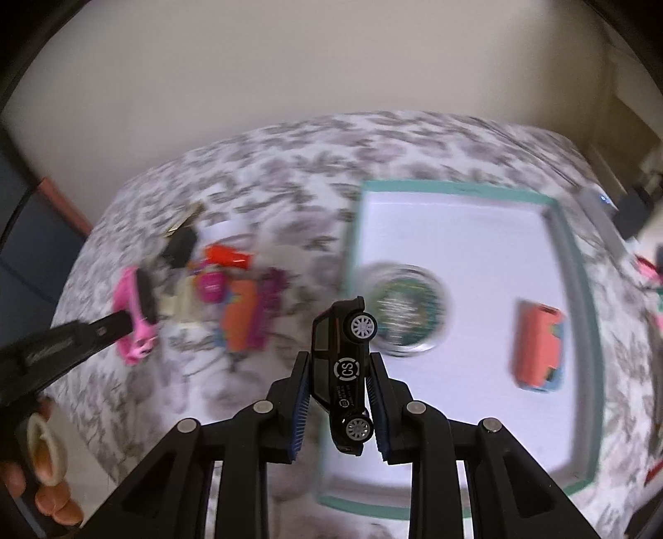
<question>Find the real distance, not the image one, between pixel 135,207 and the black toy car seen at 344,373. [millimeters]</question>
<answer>It comes to 657 mm.</answer>
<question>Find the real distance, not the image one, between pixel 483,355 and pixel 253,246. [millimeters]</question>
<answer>It comes to 266 mm.</answer>
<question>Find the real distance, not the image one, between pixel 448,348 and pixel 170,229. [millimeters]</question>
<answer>It comes to 402 mm.</answer>
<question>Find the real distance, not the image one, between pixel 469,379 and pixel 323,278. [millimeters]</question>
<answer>It comes to 161 mm.</answer>
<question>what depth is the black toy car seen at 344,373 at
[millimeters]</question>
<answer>103 mm from the camera.</answer>
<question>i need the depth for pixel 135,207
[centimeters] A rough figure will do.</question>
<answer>Pixel 135,207 sits about 46 cm away.</answer>
